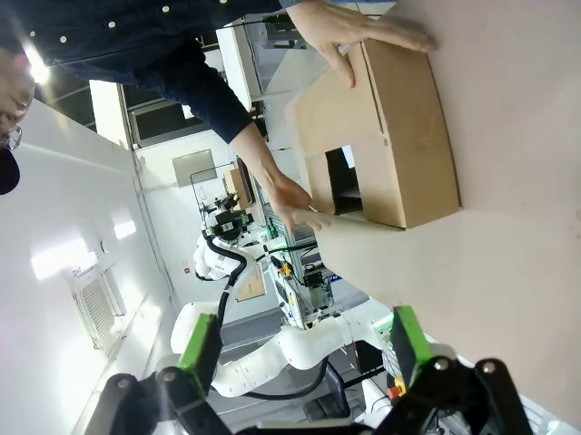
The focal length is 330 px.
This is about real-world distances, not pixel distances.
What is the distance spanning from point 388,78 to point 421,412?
15.61 inches

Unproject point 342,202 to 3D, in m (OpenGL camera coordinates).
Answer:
(0.109, 0.048, -0.623)

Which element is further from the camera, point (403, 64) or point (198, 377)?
point (403, 64)

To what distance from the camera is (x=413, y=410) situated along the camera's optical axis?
7.2 centimetres

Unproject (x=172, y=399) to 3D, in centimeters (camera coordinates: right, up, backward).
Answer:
(-3.4, -5.2, -8.6)

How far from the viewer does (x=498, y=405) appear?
0.221 ft

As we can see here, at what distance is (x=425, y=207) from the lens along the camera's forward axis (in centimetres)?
40.9

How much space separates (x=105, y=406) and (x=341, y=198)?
57.8cm

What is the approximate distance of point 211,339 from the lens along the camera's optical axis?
129 mm

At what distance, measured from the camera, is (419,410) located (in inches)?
2.83

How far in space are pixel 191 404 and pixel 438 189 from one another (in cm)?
41.2

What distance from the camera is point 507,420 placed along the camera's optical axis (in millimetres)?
62

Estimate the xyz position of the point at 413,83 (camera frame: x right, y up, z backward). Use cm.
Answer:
(16.7, 18.8, -38.3)

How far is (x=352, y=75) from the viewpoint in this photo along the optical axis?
406mm

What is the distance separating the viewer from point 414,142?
0.393 metres

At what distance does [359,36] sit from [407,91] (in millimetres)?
94

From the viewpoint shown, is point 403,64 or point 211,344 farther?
point 403,64

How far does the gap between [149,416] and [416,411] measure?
0.274ft

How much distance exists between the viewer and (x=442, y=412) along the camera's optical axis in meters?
0.080

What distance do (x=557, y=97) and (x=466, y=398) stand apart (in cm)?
32.0
